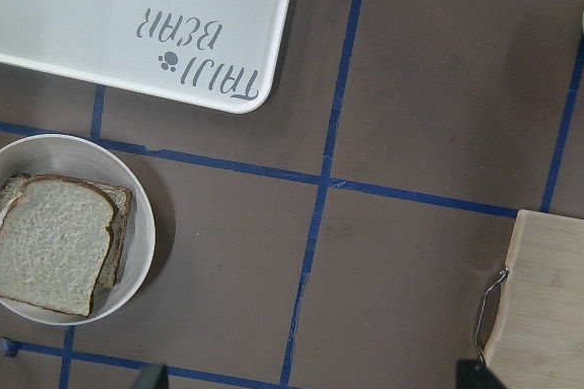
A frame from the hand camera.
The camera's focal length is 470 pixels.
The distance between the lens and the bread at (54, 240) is 471 mm.
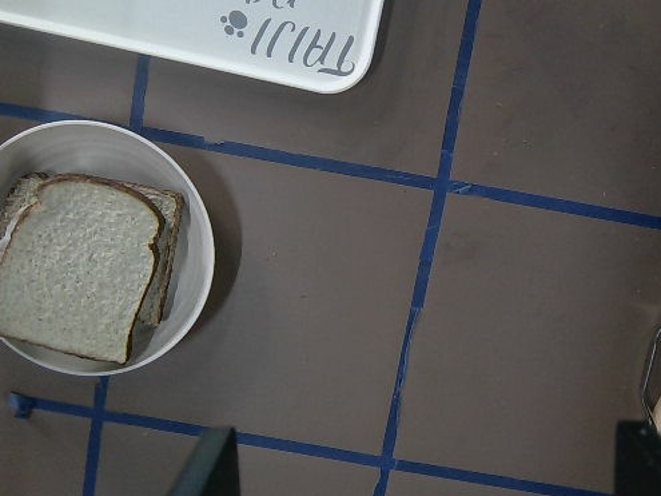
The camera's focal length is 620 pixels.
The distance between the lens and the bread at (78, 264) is 463 mm.
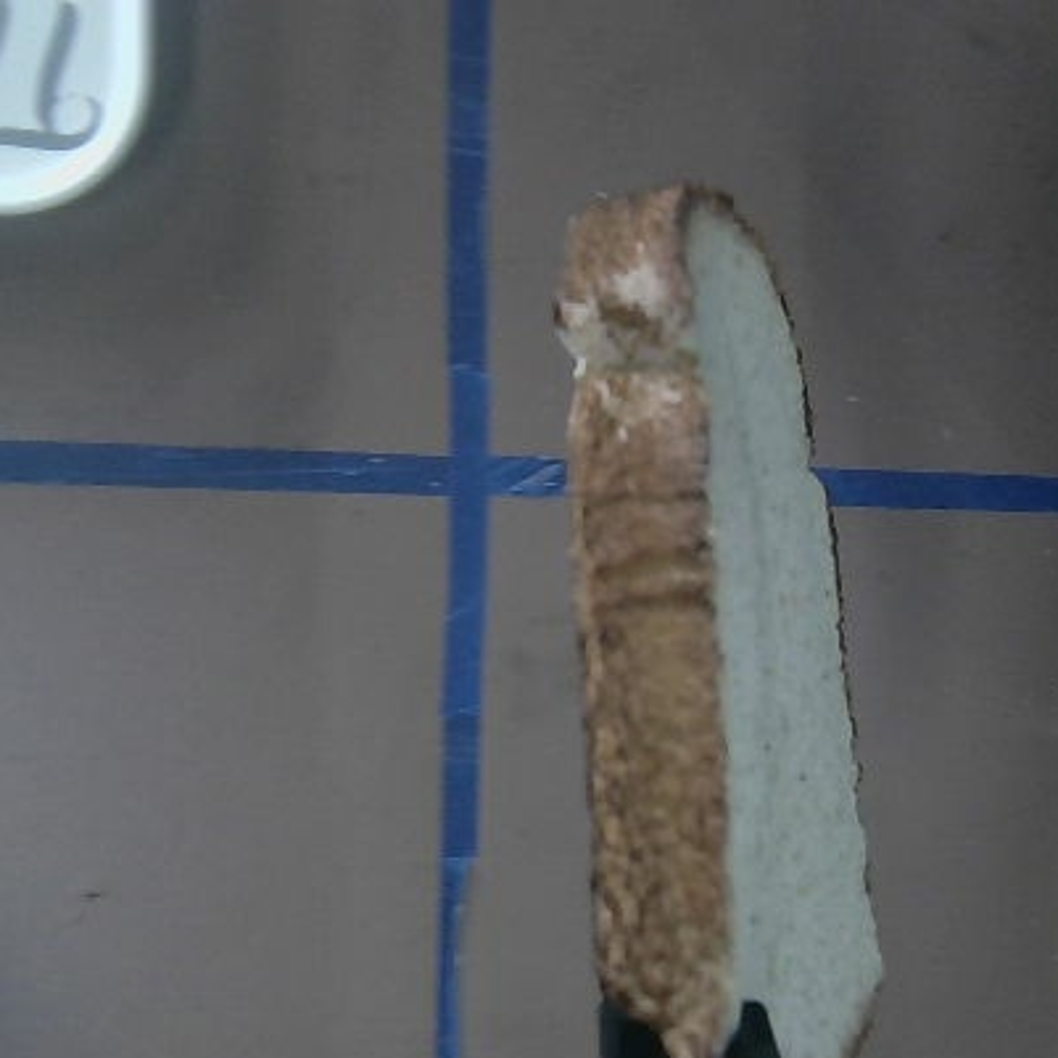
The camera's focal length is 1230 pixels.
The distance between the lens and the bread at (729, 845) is 135 mm.
